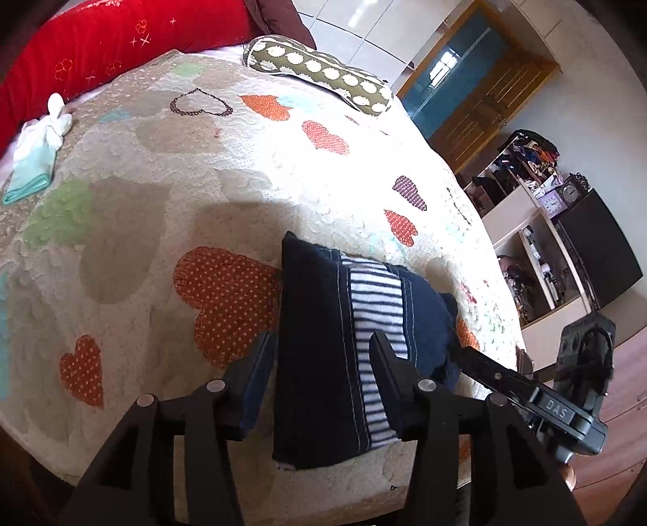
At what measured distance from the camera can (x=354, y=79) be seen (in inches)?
19.07

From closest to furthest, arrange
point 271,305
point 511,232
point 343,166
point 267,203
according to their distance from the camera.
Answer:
point 271,305 → point 267,203 → point 343,166 → point 511,232

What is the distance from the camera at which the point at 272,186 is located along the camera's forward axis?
0.250 metres

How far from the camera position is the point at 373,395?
12.6cm

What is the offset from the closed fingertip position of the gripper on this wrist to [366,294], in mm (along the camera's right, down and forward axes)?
(28, -21, 22)

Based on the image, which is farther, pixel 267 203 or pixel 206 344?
pixel 267 203

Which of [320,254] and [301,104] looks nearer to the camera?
[320,254]

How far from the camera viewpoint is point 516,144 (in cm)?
145.6

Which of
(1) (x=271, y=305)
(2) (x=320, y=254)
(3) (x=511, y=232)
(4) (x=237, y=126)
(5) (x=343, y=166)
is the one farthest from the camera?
(3) (x=511, y=232)

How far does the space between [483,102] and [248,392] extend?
10.800 feet

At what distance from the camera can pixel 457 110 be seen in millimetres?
2326

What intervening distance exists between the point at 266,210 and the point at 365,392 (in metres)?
0.179

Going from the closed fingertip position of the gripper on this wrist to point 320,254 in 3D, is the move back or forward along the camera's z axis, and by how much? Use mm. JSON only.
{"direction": "forward", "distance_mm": 32}

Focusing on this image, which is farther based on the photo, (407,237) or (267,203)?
(407,237)

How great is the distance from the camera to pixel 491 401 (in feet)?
0.202

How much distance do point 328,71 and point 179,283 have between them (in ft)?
1.986

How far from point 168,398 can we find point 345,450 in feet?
0.362

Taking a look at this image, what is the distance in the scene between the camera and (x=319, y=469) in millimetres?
140

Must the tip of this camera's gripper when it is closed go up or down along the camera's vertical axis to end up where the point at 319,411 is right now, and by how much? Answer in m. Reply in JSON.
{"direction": "down", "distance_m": 0.041}

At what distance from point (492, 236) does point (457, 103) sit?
87.70 inches

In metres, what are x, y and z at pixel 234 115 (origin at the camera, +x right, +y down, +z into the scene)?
(-0.128, -0.229, 0.296)

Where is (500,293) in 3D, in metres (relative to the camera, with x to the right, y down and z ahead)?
(0.352, 0.041, 0.395)

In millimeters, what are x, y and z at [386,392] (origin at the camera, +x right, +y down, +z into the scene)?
(25, 46, 86)

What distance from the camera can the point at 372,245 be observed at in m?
0.277

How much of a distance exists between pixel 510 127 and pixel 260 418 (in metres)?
2.816

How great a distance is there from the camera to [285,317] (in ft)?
0.485

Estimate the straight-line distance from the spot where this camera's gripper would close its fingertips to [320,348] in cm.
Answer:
1.0
